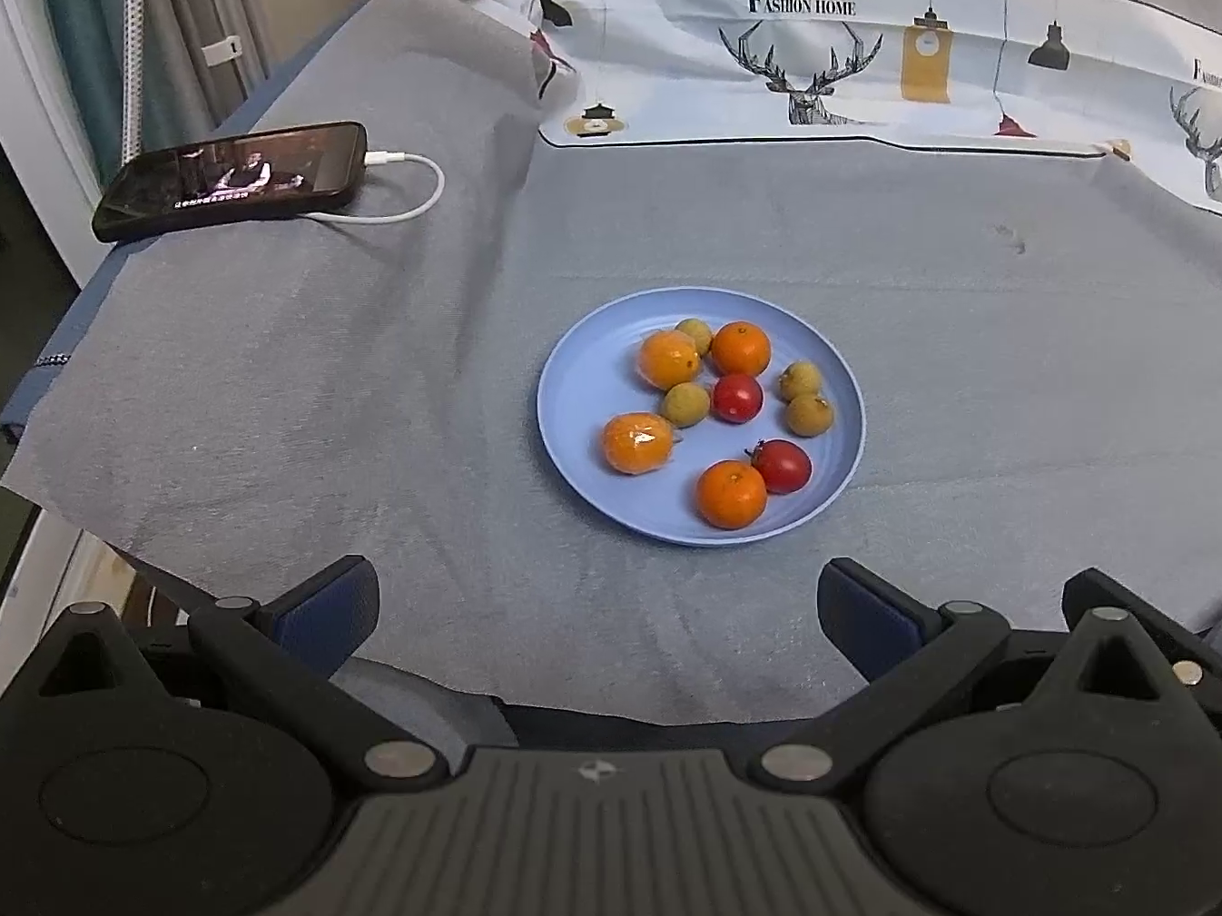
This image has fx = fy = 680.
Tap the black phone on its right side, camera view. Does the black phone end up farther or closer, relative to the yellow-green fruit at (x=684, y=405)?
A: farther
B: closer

A

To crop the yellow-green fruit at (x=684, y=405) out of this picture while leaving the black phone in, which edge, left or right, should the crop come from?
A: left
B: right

B

